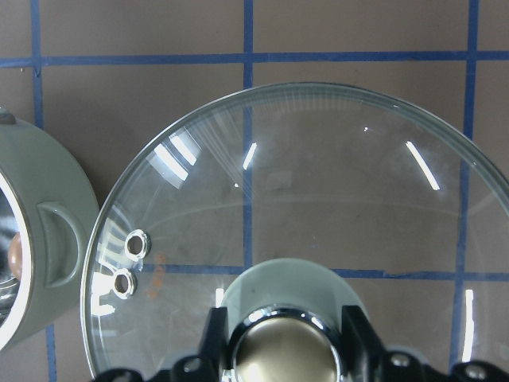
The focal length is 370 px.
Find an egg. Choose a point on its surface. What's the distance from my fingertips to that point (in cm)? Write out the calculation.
Where the fingertips would meet: pixel (284, 326), depth ≈ 16.0 cm
Egg: pixel (14, 254), depth ≈ 36.0 cm
Ahead = object depth - fingertip depth = 36.0 - 16.0 = 20.0 cm
Right of the fingertips ≈ -25.2 cm
Down from the fingertips ≈ 0.5 cm
Total distance = √(ahead² + right² + down²) = √(20.0² + (-25.2)² + 0.5²) = 32.2 cm
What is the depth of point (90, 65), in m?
0.41
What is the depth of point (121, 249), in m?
0.22
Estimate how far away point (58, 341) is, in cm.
44.9
